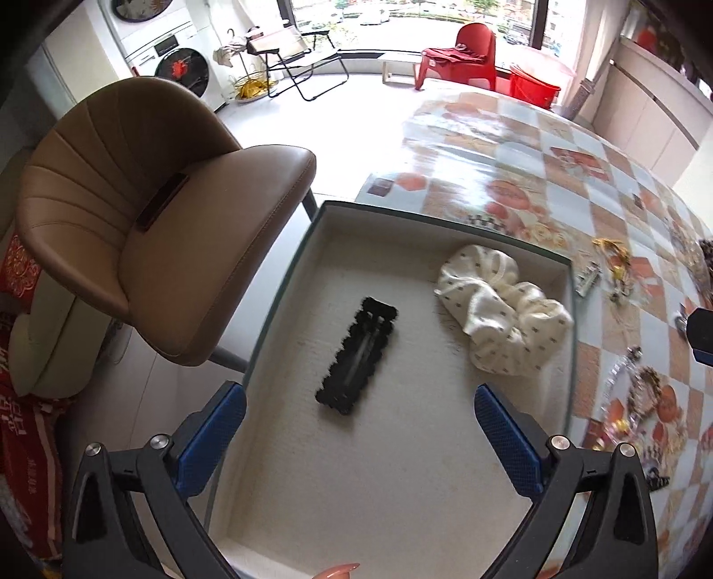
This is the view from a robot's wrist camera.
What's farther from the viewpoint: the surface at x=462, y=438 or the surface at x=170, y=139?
the surface at x=170, y=139

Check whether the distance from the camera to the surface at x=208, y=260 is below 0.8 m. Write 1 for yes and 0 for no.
1

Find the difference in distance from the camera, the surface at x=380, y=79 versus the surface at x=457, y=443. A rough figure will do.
roughly 1.31 m

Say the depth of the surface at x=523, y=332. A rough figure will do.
roughly 0.15 m

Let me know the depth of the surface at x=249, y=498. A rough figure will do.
roughly 0.15 m

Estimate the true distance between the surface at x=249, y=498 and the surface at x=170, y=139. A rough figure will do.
roughly 0.73 m

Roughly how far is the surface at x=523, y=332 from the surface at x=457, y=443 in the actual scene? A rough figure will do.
roughly 0.09 m

